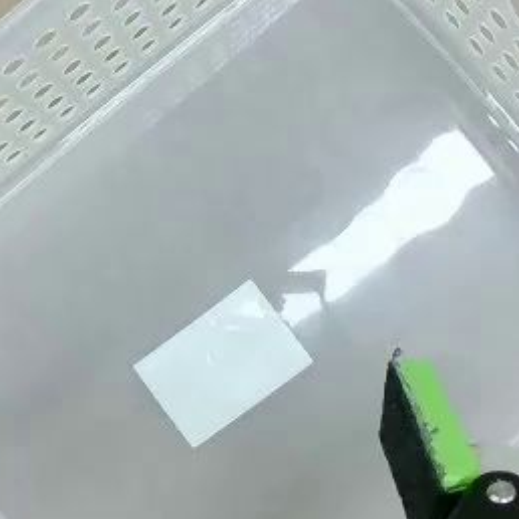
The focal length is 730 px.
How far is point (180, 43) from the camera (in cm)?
25.6
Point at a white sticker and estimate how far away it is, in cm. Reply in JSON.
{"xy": [220, 369], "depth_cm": 24.1}
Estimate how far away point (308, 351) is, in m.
0.237
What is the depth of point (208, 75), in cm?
25.5
